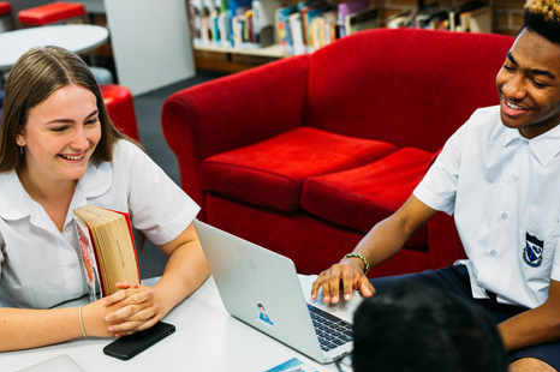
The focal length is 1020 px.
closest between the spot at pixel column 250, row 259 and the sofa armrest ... the spot at pixel column 250, row 259
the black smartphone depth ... 1.97 m
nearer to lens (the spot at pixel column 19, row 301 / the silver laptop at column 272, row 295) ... the silver laptop at column 272, row 295
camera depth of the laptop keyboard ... 1.93 m
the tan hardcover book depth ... 1.95 m
